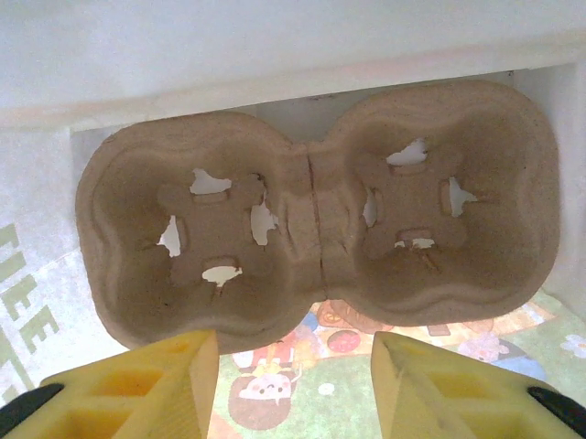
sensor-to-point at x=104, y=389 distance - 66 millimeters
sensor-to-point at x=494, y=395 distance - 63 millimeters
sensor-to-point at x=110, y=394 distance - 66 millimeters
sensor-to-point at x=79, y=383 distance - 64 millimeters
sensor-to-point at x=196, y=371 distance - 76 millimeters
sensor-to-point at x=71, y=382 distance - 65 millimeters
